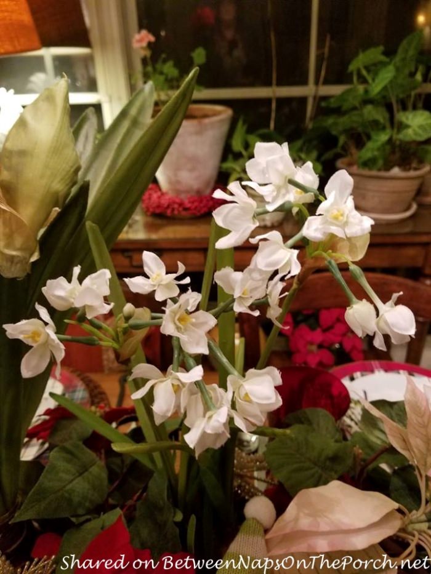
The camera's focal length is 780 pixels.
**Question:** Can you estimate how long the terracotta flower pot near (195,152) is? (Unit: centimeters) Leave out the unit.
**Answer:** 21.1

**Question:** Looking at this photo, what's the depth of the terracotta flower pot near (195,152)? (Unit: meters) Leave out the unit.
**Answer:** 1.635

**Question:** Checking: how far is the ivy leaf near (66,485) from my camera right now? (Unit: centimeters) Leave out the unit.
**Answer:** 60.7

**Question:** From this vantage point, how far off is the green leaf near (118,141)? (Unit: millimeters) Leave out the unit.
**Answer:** 693

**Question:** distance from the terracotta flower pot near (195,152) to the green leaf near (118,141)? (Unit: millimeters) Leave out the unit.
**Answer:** 956

